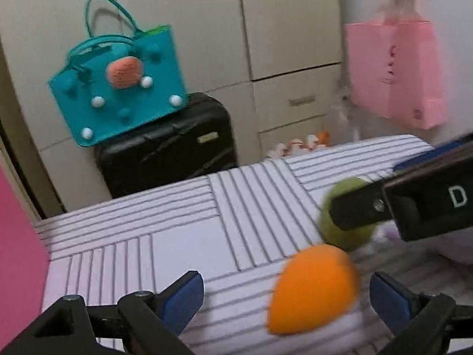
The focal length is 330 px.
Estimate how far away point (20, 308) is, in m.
0.143
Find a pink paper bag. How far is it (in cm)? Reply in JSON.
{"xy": [392, 58], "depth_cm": 72.2}
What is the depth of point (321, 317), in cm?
15.0
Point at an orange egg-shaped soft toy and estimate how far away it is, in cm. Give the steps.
Position in the image: (317, 286)
Opposite edges: (268, 310), (354, 267)
Span in pixels = sqrt((354 - 268)^2 + (310 - 267)^2) = 96 px
True span ≈ 4.6 cm
Depth = focal length * true span / span in pixels = 330 * 4.6 / 96 = 15.8 cm
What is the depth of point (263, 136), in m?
1.075
